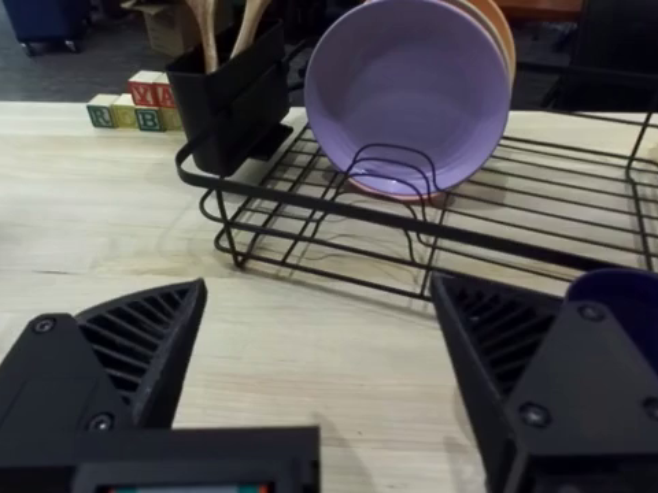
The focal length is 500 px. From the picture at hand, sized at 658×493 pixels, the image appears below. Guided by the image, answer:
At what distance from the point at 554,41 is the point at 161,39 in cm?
242.6

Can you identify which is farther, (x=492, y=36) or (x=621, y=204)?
(x=621, y=204)

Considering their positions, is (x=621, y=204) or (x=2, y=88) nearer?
(x=621, y=204)

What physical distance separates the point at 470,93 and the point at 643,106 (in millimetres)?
939

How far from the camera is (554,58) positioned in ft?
9.763

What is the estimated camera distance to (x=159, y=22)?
2.880 metres

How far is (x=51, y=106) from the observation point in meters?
0.638

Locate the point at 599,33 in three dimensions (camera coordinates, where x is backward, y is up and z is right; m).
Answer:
(-1.090, 0.459, 0.581)

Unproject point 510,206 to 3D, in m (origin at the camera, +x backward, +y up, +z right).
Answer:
(-0.477, 0.038, 0.170)

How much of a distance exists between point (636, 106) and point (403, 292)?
3.406ft

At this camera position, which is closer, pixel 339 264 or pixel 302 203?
pixel 302 203

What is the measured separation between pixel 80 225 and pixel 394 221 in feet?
0.987

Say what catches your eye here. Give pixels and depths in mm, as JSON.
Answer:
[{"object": "purple plate", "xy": [407, 95], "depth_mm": 443}]

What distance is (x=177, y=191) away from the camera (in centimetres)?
49.2

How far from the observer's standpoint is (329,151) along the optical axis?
47.8 centimetres

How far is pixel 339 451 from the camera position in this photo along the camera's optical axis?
29.6cm

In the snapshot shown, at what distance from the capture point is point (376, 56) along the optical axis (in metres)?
0.428

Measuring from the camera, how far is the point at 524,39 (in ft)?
10.588
